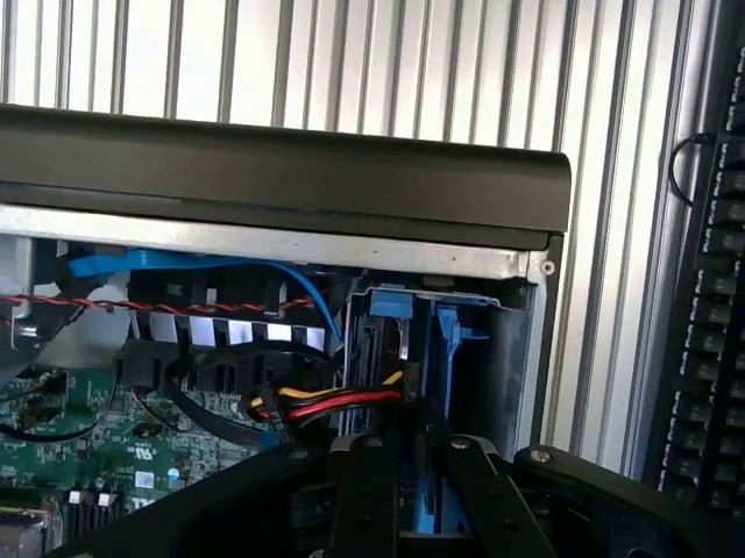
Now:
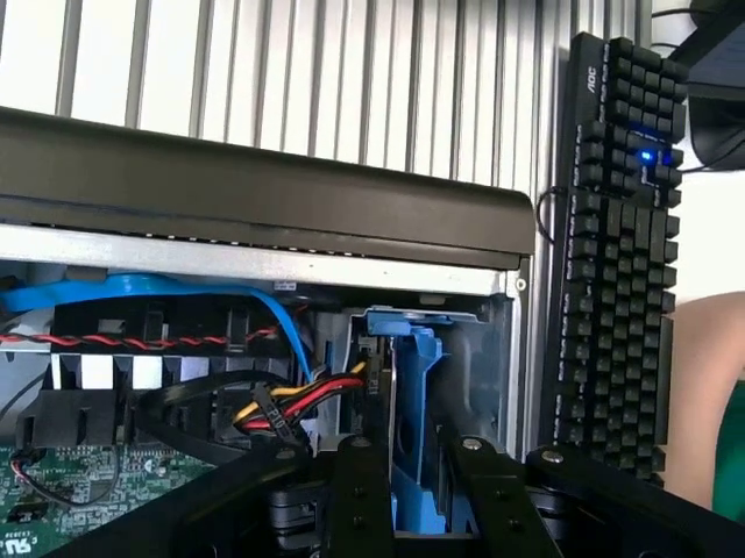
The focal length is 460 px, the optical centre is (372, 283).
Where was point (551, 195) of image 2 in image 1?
[693, 145]
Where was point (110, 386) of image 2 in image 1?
[175, 340]
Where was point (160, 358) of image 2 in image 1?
[210, 319]
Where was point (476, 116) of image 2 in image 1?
[593, 53]
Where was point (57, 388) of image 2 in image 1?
[137, 338]
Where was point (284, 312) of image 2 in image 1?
[311, 284]
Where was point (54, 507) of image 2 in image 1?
[165, 429]
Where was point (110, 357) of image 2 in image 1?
[171, 316]
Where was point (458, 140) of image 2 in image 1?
[566, 84]
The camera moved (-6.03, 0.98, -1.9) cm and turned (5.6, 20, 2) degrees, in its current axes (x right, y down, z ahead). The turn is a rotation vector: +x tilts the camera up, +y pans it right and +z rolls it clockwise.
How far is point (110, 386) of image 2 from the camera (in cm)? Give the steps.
Match in image 1: (175, 340)
Lens distortion: small
Corrected for the turn = (175, 340) rotated by (-5.6, -20, -2) degrees = (-63, 421)
Shift in x = -63 - 110 = -173 px
Pixels from centre = -63 - 372 = -435 px
Depth = (focal length * move right - pixels from centre * move ahead) / shift = (460 * (-6.03) - (-435) * (-1.9)) / (-173) = (-2773.8 - 826.5) / (-173) = -3600.3 / (-173) = 20.8 cm
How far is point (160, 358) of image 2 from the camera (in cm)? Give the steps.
Match in image 1: (210, 319)
Lens distortion: small
Corrected for the turn = (210, 319) rotated by (-5.6, -20, -2) degrees = (-8, 389)
Shift in x = -8 - 160 = -168 px
Pixels from centre = -8 - 372 = -380 px
Depth = (focal length * move right - pixels from centre * move ahead) / shift = (460 * (-6.03) - (-380) * (-1.9)) / (-168) = (-2773.8 - 722) / (-168) = -3495.8 / (-168) = 20.8 cm
